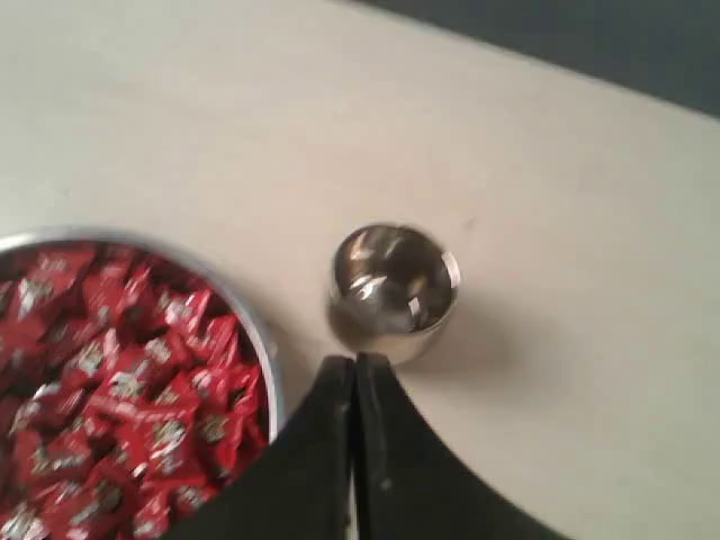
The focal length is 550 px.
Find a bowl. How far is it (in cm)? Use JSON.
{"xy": [396, 280], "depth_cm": 34.0}
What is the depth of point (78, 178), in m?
0.384
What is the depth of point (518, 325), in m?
0.358
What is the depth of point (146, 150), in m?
0.399
